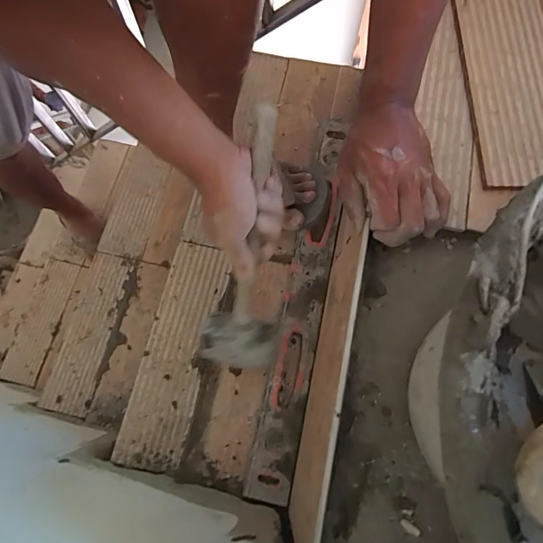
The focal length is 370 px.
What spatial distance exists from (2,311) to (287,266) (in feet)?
3.721

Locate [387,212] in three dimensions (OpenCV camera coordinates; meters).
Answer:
(0.107, -0.054, 0.342)

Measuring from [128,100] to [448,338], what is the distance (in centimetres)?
30.0

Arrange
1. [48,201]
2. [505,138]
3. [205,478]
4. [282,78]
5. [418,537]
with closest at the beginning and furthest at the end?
1. [418,537]
2. [505,138]
3. [205,478]
4. [282,78]
5. [48,201]

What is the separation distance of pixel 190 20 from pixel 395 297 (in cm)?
34.3

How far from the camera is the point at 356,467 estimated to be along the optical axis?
35.1cm

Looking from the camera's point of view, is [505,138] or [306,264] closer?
[505,138]

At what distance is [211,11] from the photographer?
0.342 meters

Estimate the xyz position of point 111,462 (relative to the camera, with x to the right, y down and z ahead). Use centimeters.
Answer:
(-21.6, 25.8, 50.3)

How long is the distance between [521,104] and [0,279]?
1702 millimetres

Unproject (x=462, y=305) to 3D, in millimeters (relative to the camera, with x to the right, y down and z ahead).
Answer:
(94, 17, 183)

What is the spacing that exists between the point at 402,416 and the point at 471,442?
20.1 cm

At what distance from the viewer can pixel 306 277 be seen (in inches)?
22.06

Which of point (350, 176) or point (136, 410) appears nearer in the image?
point (350, 176)

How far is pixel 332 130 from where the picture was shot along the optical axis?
0.637 metres

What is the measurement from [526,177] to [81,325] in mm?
799

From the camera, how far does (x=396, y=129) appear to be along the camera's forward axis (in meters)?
0.347

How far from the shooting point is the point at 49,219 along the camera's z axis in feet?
4.344

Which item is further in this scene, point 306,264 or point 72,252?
point 72,252

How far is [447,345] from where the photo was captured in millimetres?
183

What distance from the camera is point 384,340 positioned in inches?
15.17

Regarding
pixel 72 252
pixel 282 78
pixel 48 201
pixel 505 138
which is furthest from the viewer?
pixel 72 252

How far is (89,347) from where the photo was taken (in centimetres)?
77.0
